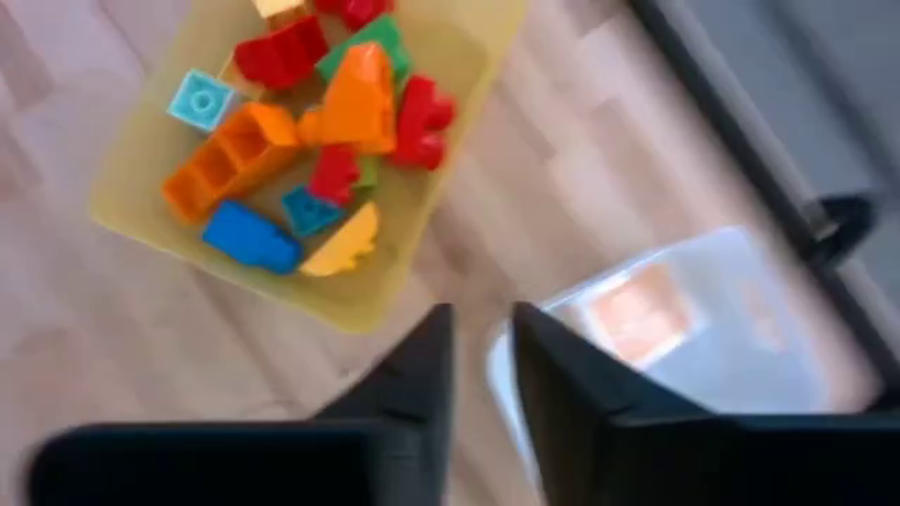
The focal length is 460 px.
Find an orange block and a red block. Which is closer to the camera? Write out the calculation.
Orange block: pixel (352, 120), depth ≈ 28.5 cm
Red block: pixel (426, 110), depth ≈ 32.1 cm
Depths: 28.5 < 32.1
Closer: orange block
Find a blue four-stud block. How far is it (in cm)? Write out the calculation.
Pixel: (204, 100)
Opposite edges: (178, 88), (225, 114)
Size in pixels = √((225 - 178)² + (114 - 88)²) = 54 px
Physical size ≈ 3.4 cm
Depth = focal length × physical size / size in pixels = 460 × 3.4 / 54 = 29.0 cm
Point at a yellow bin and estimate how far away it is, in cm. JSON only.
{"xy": [457, 30], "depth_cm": 36.4}
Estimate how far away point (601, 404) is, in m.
0.061
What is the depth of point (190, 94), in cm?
29.3
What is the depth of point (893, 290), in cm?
38.6
